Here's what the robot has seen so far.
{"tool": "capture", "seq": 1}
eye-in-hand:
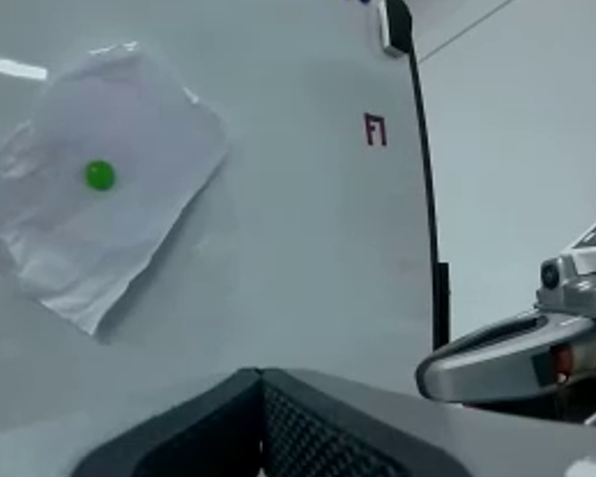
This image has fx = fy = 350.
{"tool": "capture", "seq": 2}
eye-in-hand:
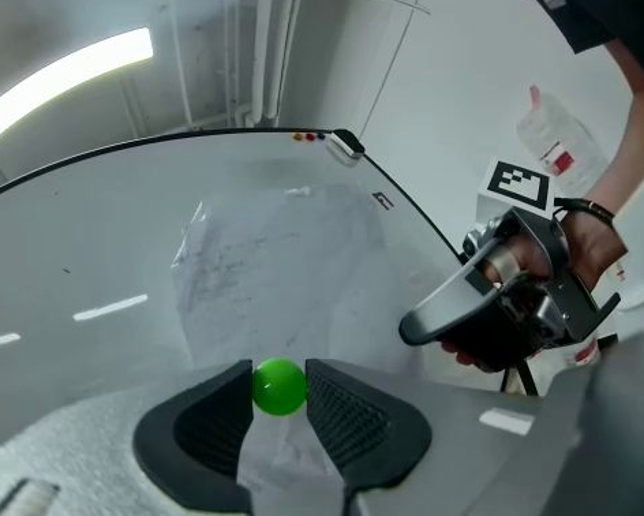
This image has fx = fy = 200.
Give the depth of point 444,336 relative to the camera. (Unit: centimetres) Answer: Roughly 15.1 cm from the viewpoint.
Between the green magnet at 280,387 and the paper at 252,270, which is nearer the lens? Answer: The closer one is the green magnet.
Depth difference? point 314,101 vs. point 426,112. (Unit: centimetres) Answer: 65.2 cm farther.
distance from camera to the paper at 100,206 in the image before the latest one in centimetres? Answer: Roughly 35.0 cm from the viewpoint.
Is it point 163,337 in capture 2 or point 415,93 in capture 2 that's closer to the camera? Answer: I'd say point 163,337 in capture 2.
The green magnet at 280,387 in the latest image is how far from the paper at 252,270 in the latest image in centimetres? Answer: About 18.9 cm apart.
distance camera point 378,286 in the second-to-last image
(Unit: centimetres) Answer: It's 58.9 cm away.
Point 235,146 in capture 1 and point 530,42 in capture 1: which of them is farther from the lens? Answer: I'd go with point 530,42 in capture 1.
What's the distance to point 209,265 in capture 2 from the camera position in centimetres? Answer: About 23.5 cm from the camera.
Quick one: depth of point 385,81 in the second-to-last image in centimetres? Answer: Estimated at 63.0 cm.
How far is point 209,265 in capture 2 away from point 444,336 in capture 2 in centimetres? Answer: I get 25.9 cm.
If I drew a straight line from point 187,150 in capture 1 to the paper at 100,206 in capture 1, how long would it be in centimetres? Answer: That's roughly 12.4 cm.
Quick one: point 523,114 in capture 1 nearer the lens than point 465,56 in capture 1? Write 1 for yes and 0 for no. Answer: 1
